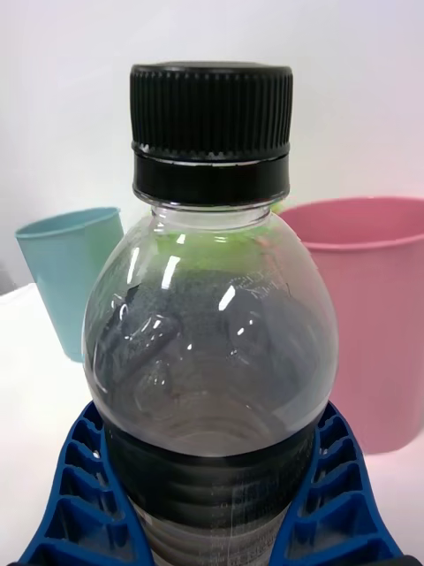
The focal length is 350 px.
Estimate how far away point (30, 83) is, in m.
0.731
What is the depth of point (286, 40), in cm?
39.2
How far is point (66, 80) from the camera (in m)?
0.655
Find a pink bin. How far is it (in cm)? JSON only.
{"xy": [373, 266], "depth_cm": 25.8}
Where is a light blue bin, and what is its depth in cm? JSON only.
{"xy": [64, 260], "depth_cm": 49.9}
